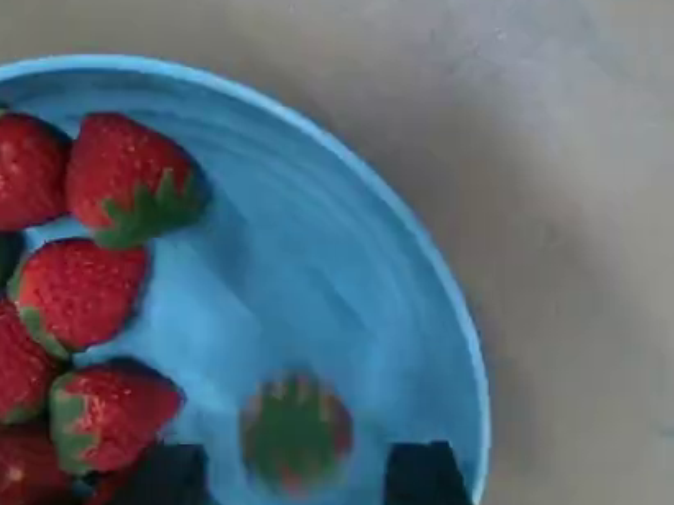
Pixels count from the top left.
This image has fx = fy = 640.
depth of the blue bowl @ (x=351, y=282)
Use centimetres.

17.9 centimetres

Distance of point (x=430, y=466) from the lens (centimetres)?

12.6 centimetres

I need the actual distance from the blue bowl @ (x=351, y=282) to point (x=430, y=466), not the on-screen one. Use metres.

0.065 metres

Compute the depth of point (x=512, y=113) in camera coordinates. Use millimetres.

168 millimetres

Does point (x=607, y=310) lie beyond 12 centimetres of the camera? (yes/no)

yes

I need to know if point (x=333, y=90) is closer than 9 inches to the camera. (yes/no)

yes

